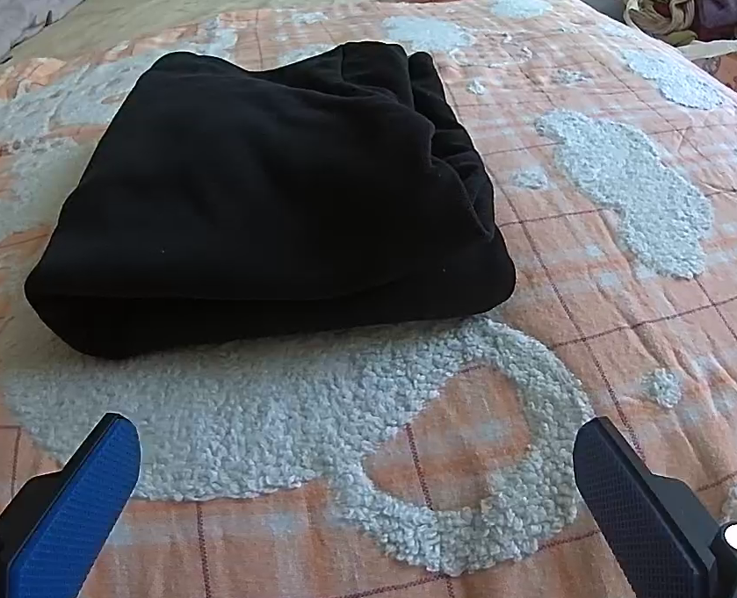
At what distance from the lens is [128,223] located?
21.8 centimetres

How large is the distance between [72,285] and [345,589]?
0.530 ft

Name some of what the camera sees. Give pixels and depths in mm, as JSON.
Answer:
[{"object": "bedspread", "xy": [667, 363], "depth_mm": 196}, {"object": "black fleece garment", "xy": [273, 215], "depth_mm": 221}]

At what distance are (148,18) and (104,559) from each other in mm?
858

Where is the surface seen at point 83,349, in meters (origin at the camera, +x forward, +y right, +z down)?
(0.223, -0.130, 0.024)

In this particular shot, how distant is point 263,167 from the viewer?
0.235 metres

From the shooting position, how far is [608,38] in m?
0.502

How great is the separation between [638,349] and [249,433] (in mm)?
158

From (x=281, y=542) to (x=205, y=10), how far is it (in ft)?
2.605

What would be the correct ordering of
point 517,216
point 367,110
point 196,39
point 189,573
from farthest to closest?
point 196,39 > point 517,216 > point 367,110 > point 189,573

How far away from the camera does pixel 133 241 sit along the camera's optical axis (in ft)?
0.695

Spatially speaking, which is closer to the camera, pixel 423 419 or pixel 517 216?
pixel 423 419

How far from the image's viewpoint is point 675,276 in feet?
0.763

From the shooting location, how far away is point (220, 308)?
0.722ft

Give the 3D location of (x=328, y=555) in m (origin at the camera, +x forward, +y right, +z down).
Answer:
(0.164, -0.013, 0.085)

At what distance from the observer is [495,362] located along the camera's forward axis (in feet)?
0.687

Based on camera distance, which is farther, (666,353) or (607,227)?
(607,227)

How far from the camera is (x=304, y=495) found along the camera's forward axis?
17.9 centimetres
